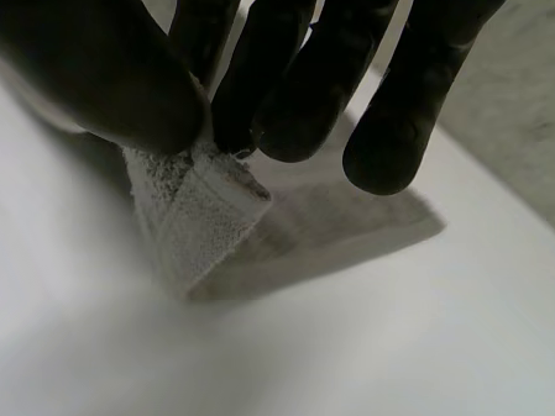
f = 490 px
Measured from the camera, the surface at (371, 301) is 33.3 cm away.
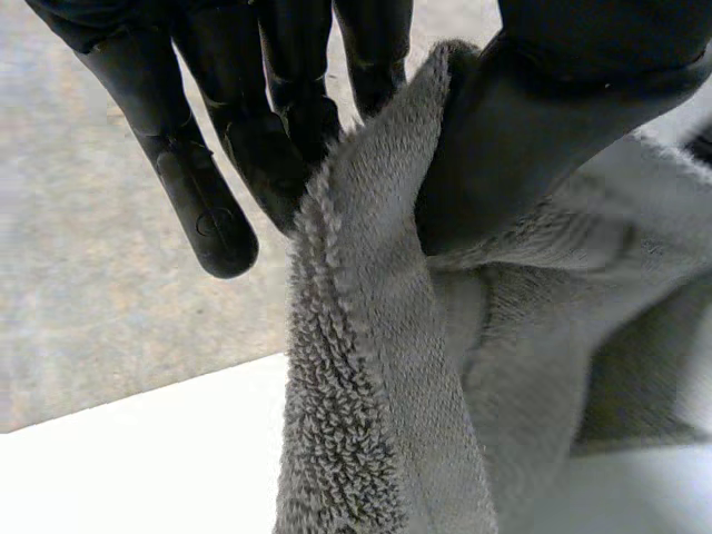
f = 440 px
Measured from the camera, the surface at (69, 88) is 59.4 cm away.
